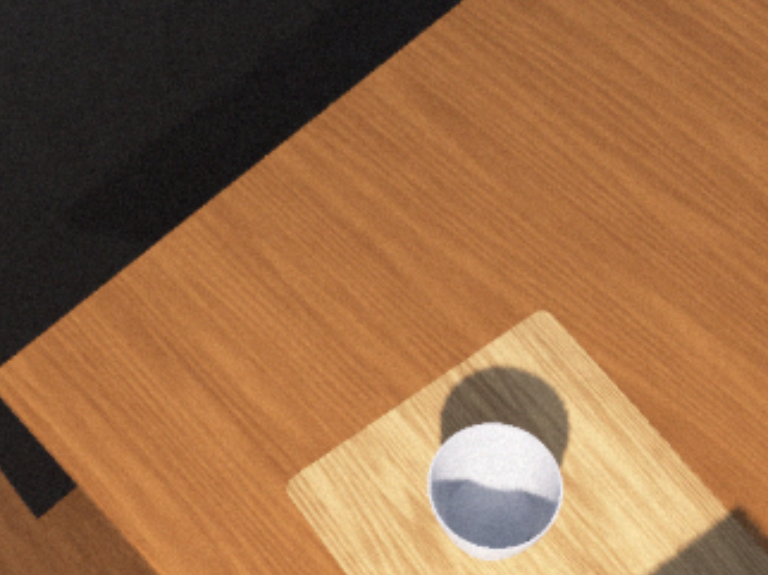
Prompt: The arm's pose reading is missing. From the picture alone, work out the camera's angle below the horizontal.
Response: around 62 degrees

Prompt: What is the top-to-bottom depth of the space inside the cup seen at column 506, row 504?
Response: around 52 millimetres

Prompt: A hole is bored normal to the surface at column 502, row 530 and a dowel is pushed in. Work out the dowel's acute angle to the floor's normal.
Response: around 0 degrees

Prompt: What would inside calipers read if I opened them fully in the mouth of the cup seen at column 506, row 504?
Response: around 71 millimetres

